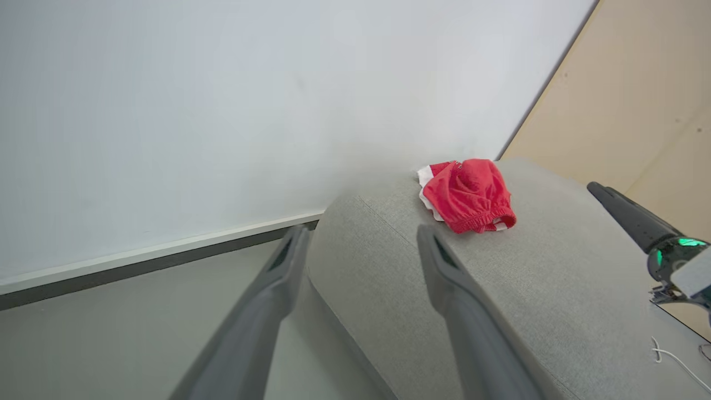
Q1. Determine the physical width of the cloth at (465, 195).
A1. 13.3 cm

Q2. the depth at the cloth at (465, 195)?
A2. 41.5 cm

